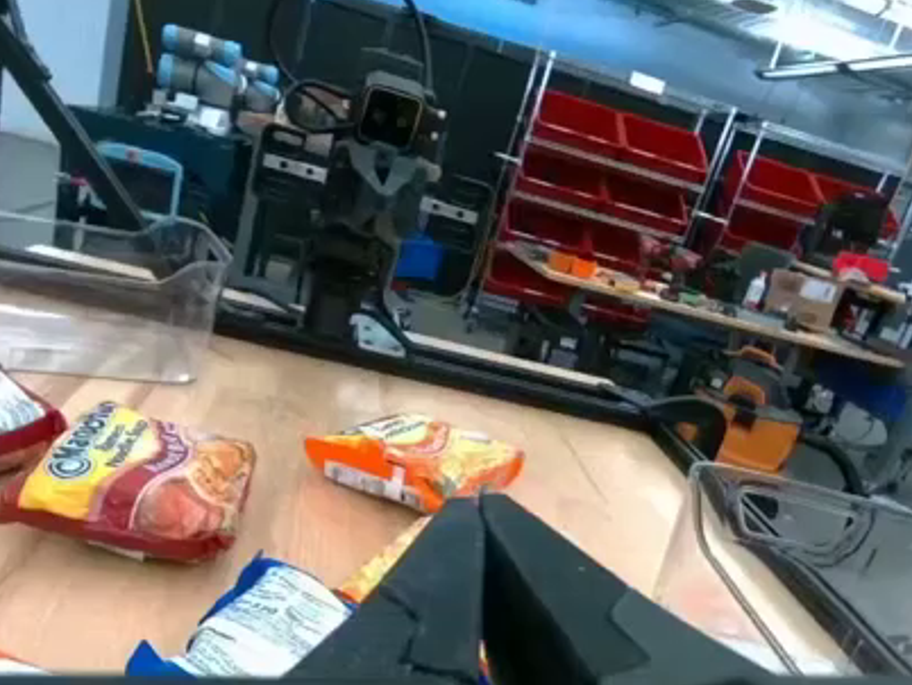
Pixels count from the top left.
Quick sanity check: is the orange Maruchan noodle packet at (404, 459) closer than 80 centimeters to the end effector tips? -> Yes
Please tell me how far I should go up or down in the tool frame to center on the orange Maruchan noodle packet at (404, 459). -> 15.4 centimeters down
